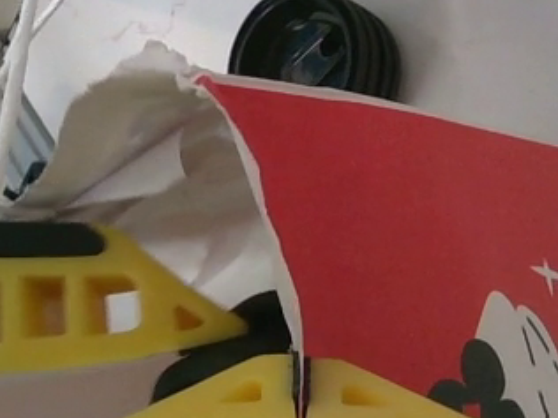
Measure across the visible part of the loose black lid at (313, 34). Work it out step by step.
Actual size ≈ 8.9 cm
Edges: (241, 23), (398, 49)
Size in pixels = sqrt((398 - 241)^2 + (49 - 23)^2) = 159 px
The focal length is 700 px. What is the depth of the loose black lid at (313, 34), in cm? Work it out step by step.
Distance from the camera = focal length * actual size / size in pixels = 700 * 8.9 / 159 = 39.2 cm
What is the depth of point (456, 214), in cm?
13.1
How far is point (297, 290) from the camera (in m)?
0.097
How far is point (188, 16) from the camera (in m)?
0.515
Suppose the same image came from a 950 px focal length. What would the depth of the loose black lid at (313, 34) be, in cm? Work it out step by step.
Distance from the camera = focal length * actual size / size in pixels = 950 * 8.9 / 159 = 53.2 cm
